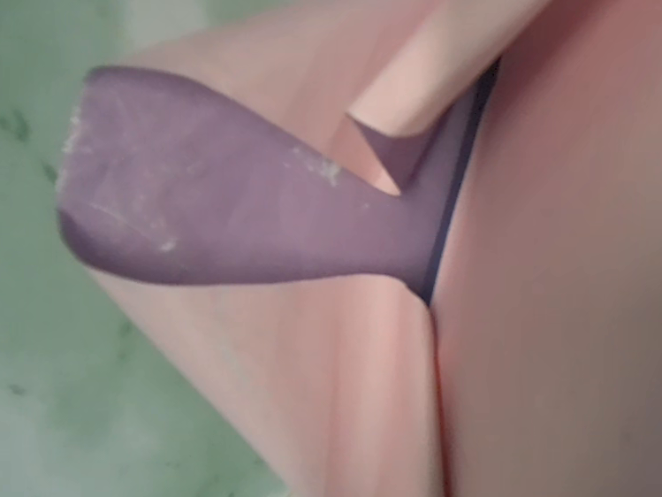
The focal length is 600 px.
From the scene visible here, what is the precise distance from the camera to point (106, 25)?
116mm

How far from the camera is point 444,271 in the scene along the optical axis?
117 mm

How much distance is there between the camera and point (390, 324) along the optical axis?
11.7 centimetres

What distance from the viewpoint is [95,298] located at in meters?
0.122

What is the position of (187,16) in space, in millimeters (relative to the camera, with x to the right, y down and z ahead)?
(-21, -36, 118)

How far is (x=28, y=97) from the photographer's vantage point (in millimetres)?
115

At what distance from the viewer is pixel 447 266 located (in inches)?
4.57

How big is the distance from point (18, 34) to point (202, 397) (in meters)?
0.060

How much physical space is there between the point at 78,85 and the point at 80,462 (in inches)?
2.31

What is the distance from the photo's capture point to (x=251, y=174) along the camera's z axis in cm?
12.0

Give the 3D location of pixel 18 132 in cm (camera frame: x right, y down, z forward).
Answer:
(-4.2, -1.6, 11.6)

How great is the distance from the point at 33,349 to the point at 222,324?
0.026 meters

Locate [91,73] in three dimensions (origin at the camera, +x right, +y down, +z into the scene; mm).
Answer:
(-33, -25, 116)

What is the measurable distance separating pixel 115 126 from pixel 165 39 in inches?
0.61

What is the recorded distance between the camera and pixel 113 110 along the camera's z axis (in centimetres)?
11.7

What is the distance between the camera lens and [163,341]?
123mm
